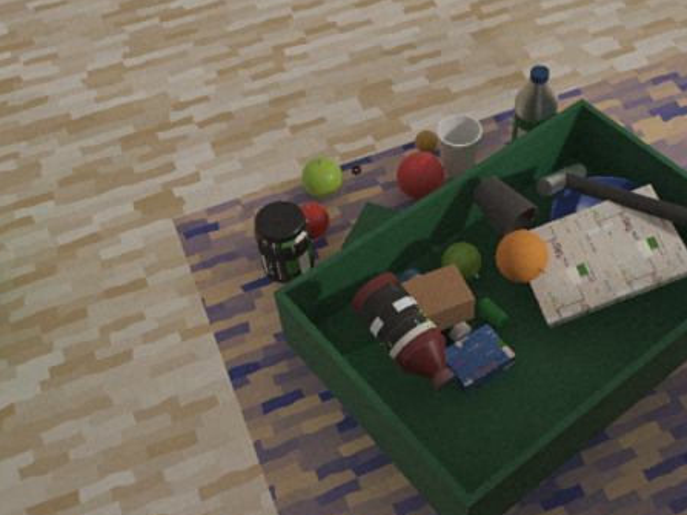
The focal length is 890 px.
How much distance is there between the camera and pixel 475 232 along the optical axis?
140.5 cm

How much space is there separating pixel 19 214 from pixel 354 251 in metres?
1.595

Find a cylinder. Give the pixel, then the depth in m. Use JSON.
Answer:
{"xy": [492, 314], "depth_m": 1.272}

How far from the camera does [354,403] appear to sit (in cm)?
117.6

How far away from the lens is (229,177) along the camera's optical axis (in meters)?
2.581

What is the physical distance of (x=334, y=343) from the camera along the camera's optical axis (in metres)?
1.297

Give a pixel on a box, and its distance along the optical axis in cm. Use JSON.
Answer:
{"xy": [478, 358], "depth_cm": 122.7}

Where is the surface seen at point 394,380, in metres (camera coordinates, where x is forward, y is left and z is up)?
(1.249, -0.073, -0.174)

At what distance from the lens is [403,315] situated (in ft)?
3.703

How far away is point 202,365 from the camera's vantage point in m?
2.190

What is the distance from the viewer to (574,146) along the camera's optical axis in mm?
1472

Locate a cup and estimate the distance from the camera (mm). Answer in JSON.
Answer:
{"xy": [503, 206], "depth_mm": 1280}

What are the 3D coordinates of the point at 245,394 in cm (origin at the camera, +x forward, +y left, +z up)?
(126.0, 13.7, -19.3)

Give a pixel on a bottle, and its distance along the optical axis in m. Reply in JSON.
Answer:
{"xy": [403, 329], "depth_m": 1.122}

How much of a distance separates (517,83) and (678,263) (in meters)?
1.621

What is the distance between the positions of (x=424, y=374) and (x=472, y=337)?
15.3 cm

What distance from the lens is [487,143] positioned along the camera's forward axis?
1531mm
